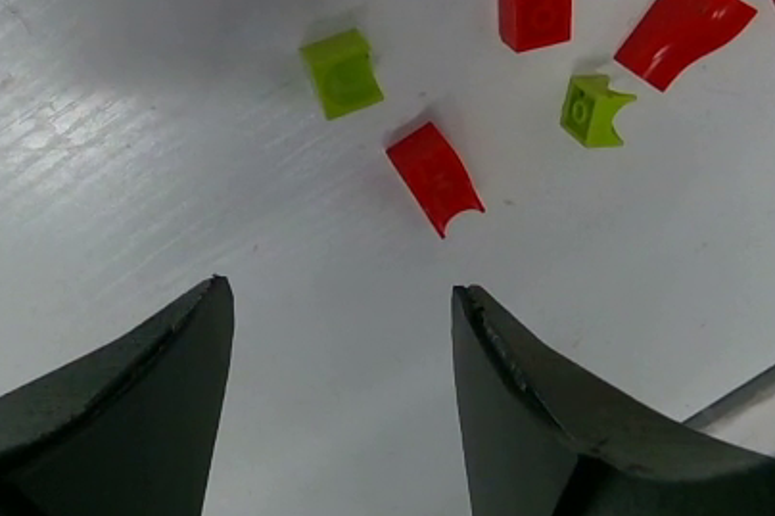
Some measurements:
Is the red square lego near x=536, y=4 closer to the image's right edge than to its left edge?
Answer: Yes
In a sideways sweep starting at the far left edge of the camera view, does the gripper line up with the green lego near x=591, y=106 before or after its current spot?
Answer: After
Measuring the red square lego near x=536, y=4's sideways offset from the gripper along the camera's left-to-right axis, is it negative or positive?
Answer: Positive
